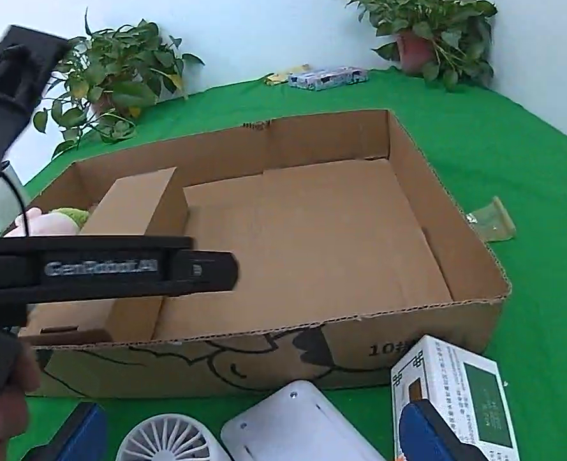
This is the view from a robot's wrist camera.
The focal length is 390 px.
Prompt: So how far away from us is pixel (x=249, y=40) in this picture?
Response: Approx. 1.14 metres.

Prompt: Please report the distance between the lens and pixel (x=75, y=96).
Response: Approx. 0.92 metres.

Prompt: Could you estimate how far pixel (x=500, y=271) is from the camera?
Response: Approx. 0.21 metres.

